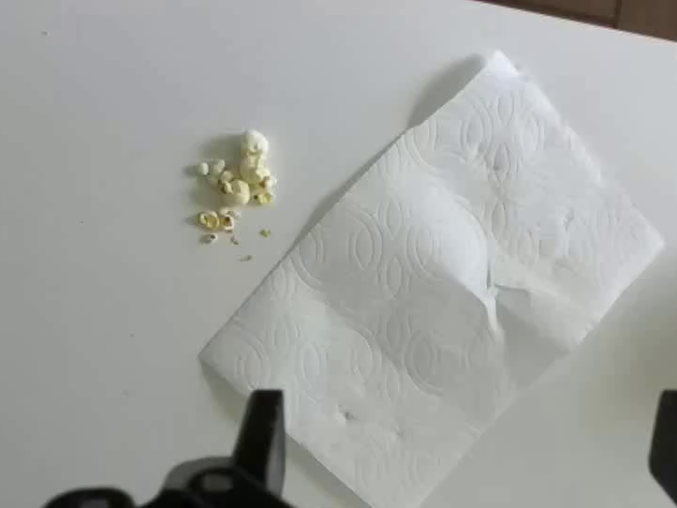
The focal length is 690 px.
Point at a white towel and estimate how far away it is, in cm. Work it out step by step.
Location: (388, 282)
Endpoints: (293, 437), (582, 143)
Span in pixels = √((582 − 293)² + (437 − 143)²) = 412 px
True span ≈ 27.5 cm
Depth = focal length × true span / span in pixels = 690 × 27.5 / 412 = 46.1 cm
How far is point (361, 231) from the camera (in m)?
0.44
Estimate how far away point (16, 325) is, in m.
0.42
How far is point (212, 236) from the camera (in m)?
0.43
